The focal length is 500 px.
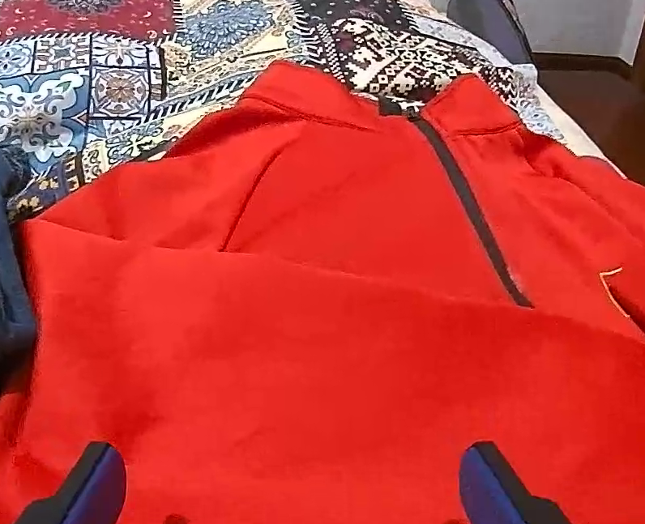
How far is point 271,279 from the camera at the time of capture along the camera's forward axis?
9.53 inches

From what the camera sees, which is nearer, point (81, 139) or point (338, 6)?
point (81, 139)

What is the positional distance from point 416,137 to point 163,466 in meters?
0.266

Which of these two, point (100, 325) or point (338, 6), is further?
point (338, 6)

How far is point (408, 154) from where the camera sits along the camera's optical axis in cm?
32.1

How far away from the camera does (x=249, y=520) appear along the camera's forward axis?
159 millimetres

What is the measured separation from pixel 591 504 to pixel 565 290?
0.138 m

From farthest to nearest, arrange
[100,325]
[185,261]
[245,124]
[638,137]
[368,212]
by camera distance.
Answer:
[638,137] → [245,124] → [368,212] → [185,261] → [100,325]

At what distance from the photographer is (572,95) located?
160.8cm

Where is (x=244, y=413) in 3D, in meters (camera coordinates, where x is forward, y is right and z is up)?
(0.196, -0.032, -0.062)

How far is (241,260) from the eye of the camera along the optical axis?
0.248 meters

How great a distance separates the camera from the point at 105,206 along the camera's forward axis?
0.275 metres

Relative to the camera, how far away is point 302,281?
0.796 feet

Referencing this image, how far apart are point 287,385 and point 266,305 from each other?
4.2cm

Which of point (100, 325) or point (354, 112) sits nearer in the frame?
point (100, 325)

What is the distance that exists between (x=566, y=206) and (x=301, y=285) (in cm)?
21.1

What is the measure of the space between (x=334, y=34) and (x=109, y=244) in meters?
0.366

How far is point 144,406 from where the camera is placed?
0.639 feet

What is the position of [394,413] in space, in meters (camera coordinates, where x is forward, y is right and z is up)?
(0.199, 0.030, -0.062)

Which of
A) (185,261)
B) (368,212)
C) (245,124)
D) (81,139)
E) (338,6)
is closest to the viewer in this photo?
(185,261)

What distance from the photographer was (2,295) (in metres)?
0.194

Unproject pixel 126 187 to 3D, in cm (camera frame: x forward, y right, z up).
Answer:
(28.9, -12.0, 4.8)

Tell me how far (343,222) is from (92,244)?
138mm
